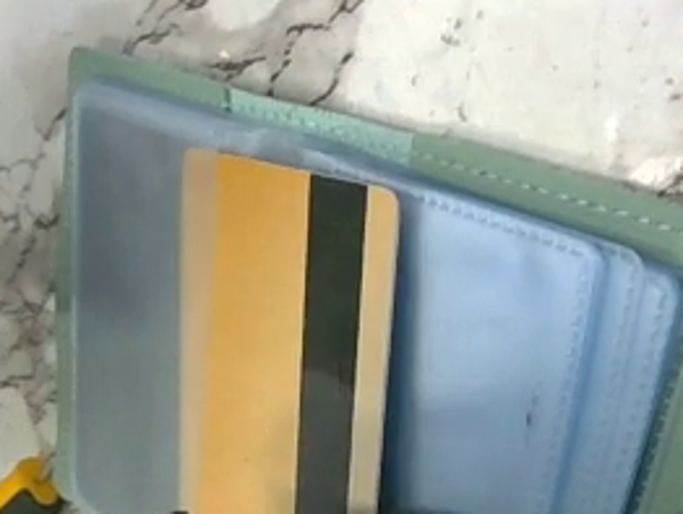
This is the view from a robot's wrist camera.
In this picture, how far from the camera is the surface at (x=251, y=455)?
about 17.1 centimeters

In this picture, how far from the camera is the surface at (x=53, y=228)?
about 25.0 centimeters

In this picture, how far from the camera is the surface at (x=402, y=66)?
about 15.5 centimeters

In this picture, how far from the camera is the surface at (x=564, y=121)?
about 13.3 centimeters

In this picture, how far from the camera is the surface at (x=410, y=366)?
about 14.3 centimeters

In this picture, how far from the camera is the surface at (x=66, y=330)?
about 23.8 centimeters

